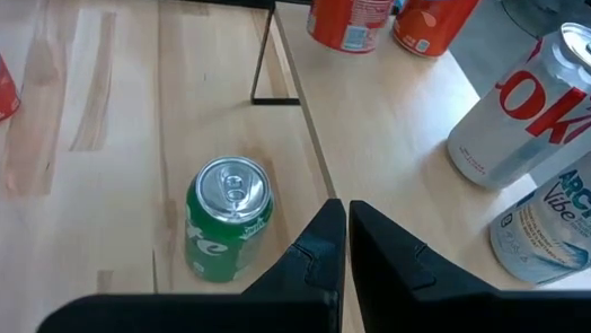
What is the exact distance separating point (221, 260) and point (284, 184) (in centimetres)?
14.9

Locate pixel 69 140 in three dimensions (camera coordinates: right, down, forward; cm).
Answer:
(-23.3, -2.7, 39.0)

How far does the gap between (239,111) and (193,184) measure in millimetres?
221

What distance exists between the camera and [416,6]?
343mm

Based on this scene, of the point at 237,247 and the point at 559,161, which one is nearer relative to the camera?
the point at 237,247

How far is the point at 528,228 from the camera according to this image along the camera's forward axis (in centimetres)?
22.7

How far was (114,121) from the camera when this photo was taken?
0.416 metres

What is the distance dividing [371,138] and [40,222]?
0.987 ft

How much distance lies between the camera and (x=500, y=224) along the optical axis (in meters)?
0.254

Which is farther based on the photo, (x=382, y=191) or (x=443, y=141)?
(x=443, y=141)

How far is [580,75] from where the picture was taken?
0.667ft

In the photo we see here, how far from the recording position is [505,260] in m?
0.247

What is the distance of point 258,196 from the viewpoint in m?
0.268

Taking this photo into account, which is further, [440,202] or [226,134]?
[226,134]

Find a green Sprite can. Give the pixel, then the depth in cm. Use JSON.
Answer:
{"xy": [226, 221], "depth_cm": 25.1}

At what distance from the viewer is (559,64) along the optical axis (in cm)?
21.0

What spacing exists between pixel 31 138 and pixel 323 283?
0.422 m

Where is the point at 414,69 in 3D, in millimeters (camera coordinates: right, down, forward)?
(121, -99, 363)
